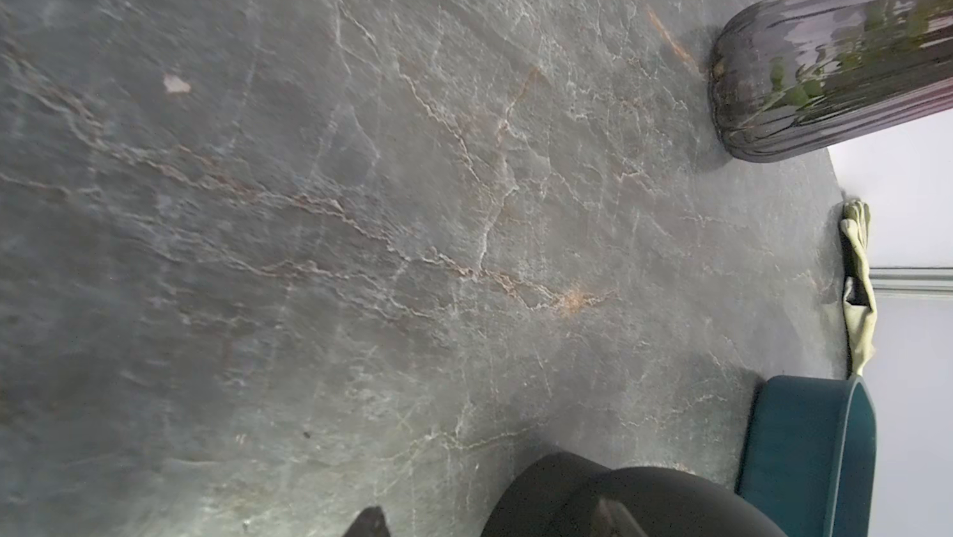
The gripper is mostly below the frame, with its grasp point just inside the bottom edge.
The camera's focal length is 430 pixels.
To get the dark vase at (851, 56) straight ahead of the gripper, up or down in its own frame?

Go up.

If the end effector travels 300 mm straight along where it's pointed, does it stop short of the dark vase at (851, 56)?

nope

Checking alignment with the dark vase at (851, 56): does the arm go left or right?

Right, that's it.

